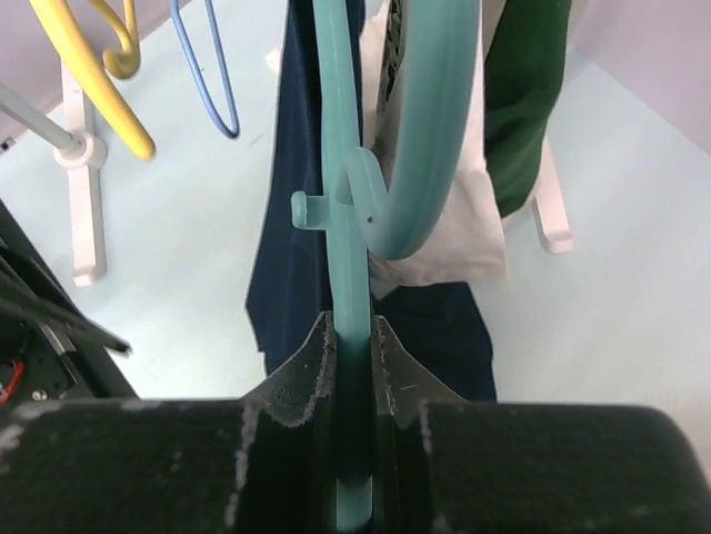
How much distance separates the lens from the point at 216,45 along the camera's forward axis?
0.600 metres

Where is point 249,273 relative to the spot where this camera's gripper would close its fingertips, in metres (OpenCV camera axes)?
(-0.135, -0.013, 0.384)

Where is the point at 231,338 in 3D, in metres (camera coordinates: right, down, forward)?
(-0.154, 0.082, 0.520)

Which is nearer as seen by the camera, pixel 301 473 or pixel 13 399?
pixel 301 473

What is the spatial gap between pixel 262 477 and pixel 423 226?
0.054 m

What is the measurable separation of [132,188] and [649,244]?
2.116ft

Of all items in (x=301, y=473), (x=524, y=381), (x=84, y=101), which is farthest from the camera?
(x=84, y=101)

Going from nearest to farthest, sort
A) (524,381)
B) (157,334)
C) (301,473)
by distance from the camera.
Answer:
(301,473) → (524,381) → (157,334)

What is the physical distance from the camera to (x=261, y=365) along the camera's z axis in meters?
0.510

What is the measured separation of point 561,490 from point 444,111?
50mm

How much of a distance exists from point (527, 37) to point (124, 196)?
53.9cm

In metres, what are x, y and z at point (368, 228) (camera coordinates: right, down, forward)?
(0.002, -0.009, 0.091)

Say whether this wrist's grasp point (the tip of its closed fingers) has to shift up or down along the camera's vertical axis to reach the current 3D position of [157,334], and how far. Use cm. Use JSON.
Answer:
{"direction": "down", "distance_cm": 6.2}

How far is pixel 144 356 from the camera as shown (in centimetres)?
52.6

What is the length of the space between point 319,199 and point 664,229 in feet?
1.706

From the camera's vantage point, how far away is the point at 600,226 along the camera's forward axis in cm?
50.6

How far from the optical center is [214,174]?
22.22 inches

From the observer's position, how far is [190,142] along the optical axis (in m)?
0.577

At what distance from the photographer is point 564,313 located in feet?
1.604

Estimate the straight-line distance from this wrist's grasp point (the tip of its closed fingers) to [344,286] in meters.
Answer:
0.031

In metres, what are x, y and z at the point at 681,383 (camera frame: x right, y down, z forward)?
(0.347, 0.122, 0.464)

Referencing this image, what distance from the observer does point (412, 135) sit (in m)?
0.066

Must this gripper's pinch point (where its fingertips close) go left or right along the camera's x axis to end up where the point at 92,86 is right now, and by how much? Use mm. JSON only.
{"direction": "left", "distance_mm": 93}

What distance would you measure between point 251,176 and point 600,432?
56.6 cm

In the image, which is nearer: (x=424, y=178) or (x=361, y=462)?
(x=424, y=178)

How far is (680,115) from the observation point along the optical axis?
502 millimetres

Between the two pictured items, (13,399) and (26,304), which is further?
(13,399)
